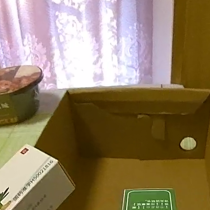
the parrot box @ (x=12, y=201) distance from point (x=25, y=85) (millimetres): 429
point (x=25, y=85) z distance from camera (millimetres): 560
point (x=126, y=46) / point (x=77, y=117) distance (millimetres): 1135
viewer distance to point (x=203, y=26) (millimetres): 612
